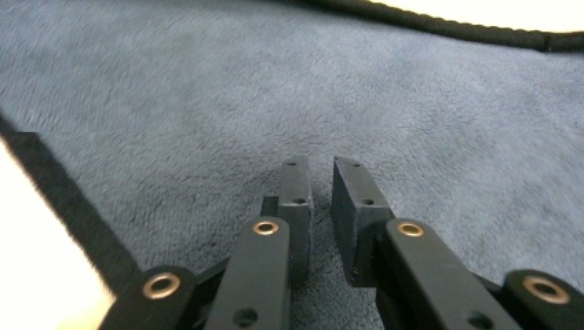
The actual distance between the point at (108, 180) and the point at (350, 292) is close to 10.0cm.
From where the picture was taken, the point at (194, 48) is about 18.5cm away.
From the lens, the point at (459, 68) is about 20.7cm away.
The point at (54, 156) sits 12.2cm from the camera.
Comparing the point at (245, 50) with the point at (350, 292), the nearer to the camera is the point at (350, 292).
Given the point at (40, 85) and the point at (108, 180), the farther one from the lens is the point at (40, 85).
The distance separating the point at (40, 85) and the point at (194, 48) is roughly 8.3cm.
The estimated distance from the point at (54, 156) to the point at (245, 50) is 12.0cm.
